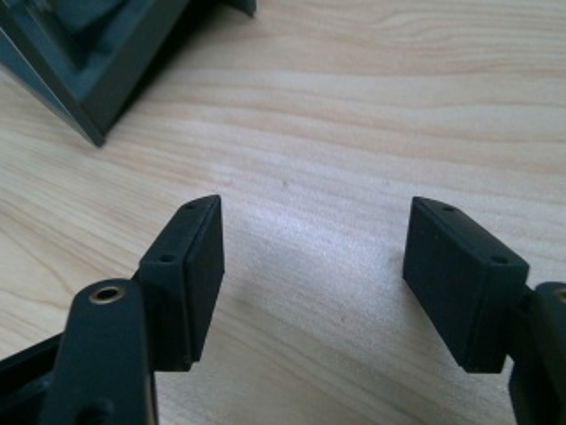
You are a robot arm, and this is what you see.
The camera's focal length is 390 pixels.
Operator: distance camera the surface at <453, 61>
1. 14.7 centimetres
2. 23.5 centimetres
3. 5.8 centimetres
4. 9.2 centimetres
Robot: 1. 14.7 centimetres
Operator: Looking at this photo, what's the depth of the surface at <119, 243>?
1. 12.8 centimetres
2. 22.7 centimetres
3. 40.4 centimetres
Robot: 1. 12.8 centimetres
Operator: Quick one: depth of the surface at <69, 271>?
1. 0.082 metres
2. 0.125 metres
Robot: 2. 0.125 metres
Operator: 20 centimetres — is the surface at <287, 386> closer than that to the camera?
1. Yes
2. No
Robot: 1. Yes
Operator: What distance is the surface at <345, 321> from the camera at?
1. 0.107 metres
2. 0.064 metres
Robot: 1. 0.107 metres
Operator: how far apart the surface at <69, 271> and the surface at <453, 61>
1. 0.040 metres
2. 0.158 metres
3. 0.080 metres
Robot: 2. 0.158 metres
